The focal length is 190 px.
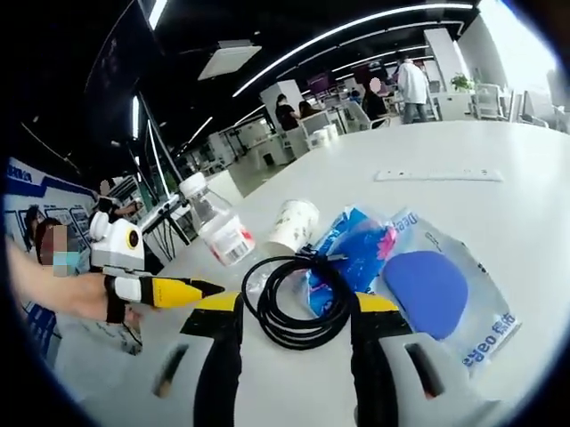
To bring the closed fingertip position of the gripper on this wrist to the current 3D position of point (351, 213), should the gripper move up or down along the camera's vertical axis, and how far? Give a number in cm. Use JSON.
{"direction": "up", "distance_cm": 5.6}

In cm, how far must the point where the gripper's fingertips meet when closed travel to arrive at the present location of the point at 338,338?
7.4

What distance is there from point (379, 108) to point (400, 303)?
2695 mm

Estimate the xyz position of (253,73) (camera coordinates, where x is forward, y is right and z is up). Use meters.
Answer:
(3.390, -0.973, 3.309)

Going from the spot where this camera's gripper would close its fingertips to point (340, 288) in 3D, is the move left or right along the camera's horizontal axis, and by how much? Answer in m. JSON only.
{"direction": "right", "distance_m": 0.035}

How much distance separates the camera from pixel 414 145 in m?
0.46

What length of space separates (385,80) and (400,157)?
2.83m

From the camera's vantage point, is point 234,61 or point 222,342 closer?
point 222,342

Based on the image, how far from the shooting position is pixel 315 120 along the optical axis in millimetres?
2443

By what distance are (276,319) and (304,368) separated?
0.191ft

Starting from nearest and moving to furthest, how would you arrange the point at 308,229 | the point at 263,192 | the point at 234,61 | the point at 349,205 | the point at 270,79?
the point at 308,229 → the point at 349,205 → the point at 263,192 → the point at 234,61 → the point at 270,79

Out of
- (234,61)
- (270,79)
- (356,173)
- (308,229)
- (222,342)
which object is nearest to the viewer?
(222,342)

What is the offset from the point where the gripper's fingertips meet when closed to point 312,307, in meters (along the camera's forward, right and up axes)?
(0.055, 0.007, -0.044)

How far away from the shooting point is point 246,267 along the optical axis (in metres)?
0.23

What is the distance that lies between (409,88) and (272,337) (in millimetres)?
2605

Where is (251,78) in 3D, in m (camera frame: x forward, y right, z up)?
(3.593, -1.055, 3.310)

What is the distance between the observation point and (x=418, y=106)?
1.71m

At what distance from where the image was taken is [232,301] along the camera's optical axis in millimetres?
89

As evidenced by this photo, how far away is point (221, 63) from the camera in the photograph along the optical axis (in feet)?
6.88

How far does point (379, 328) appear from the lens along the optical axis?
6.8 cm

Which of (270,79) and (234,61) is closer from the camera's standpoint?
(234,61)

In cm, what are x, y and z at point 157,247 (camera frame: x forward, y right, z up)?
(138.1, -128.3, -31.0)

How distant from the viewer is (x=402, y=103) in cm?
182.1

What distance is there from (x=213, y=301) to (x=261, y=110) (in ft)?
18.89

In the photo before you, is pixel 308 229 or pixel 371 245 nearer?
pixel 371 245

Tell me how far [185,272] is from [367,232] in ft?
1.33

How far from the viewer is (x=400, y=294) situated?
14.7 centimetres
